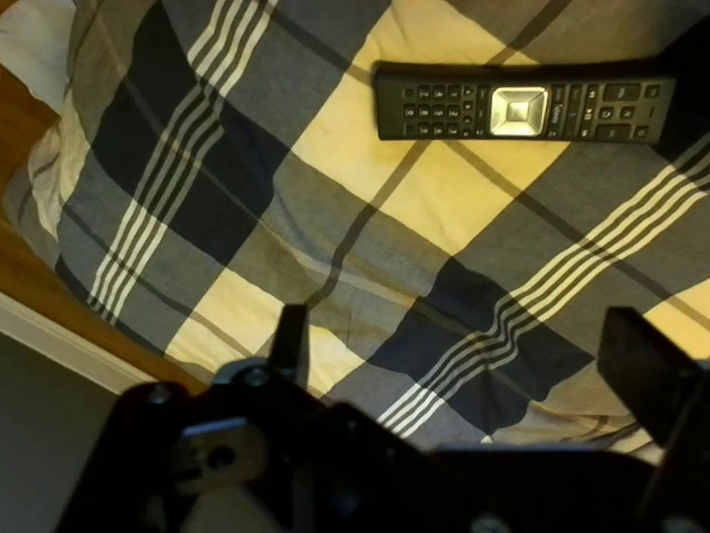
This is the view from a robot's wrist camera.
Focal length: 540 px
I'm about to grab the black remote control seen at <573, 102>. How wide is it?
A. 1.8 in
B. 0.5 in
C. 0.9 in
A
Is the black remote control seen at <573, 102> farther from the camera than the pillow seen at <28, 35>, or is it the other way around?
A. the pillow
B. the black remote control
A
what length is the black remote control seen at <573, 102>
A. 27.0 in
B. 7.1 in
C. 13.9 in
B
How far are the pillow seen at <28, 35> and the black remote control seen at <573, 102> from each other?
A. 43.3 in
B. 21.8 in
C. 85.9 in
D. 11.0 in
A
